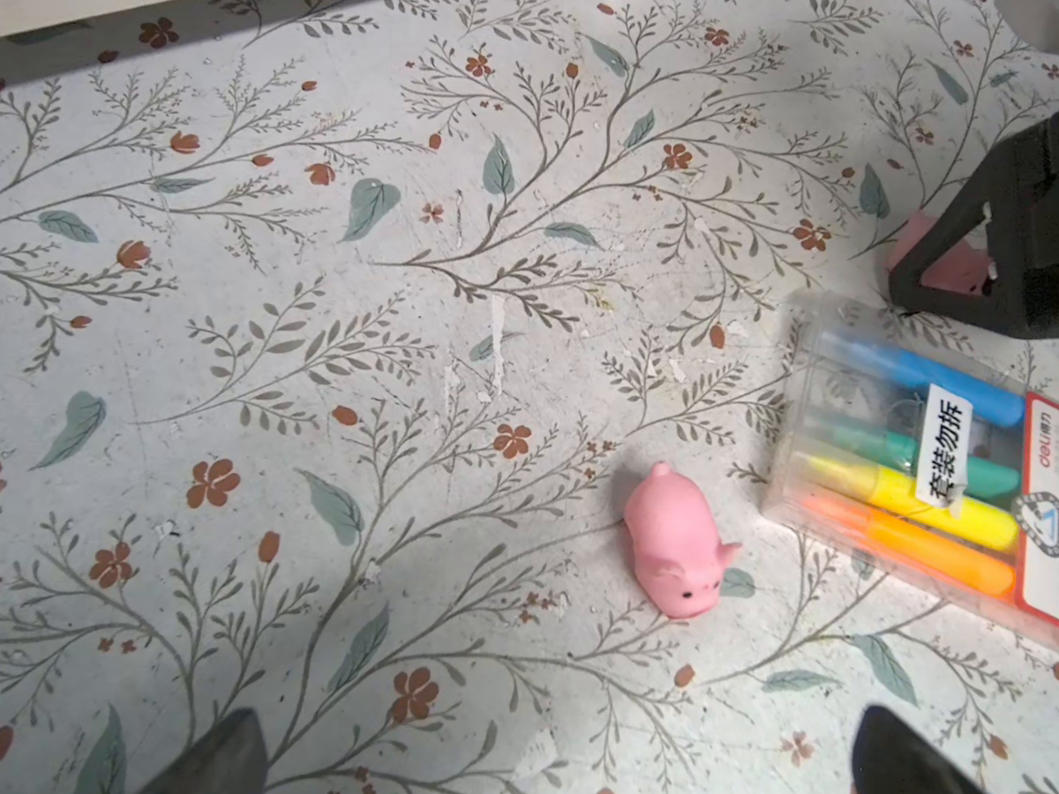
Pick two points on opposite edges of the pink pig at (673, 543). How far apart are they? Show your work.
Actual size ≈ 3.2 cm
Opposite edges: (635, 572), (712, 515)
Size in pixels = √((712 − 635)² + (572 − 515)²) = 96 px
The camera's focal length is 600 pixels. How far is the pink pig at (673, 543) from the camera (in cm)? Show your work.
Distance from the camera = focal length × actual size ÷ size in pixels = 600 × 3.2 ÷ 96 = 20.0 cm
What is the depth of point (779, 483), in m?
0.228
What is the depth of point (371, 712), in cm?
18.9
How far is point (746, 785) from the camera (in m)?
0.200
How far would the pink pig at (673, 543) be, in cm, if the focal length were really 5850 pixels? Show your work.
Distance from the camera = focal length × actual size ÷ size in pixels = 5850 × 3.2 ÷ 96 = 195.0 cm
